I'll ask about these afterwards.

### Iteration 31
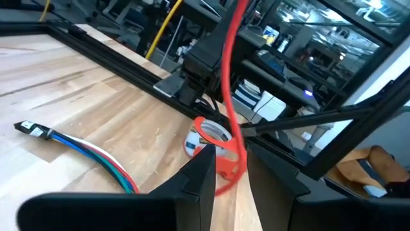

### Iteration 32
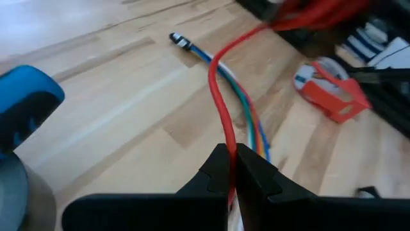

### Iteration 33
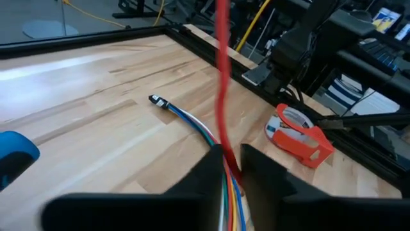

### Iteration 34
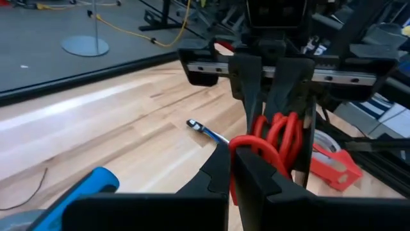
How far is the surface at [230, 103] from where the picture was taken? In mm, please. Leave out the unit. 551
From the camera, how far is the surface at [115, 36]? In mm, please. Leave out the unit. 2414
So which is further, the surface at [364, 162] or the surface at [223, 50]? surface at [223, 50]
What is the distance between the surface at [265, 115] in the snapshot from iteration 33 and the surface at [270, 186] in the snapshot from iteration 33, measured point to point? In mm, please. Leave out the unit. 449
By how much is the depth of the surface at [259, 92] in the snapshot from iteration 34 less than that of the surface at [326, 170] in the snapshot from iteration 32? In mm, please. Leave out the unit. 139
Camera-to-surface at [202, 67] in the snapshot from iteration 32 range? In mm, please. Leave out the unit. 343
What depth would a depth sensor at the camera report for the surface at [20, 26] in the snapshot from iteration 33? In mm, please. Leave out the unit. 1751
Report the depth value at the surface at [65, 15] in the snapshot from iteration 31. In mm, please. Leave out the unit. 2616
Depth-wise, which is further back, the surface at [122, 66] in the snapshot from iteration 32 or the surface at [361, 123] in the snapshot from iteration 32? surface at [361, 123] in the snapshot from iteration 32
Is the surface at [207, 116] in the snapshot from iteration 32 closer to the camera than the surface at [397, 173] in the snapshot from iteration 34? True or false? true
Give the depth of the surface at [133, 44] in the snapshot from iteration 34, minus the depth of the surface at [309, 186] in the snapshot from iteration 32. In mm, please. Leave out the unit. 2100
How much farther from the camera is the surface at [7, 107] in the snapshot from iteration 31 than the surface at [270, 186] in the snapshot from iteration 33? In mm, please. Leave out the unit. 224
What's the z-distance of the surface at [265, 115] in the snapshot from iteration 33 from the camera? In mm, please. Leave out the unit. 495
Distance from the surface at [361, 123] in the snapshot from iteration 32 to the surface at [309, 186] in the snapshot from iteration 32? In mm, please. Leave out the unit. 230
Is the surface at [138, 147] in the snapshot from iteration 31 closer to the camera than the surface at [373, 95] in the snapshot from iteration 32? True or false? true
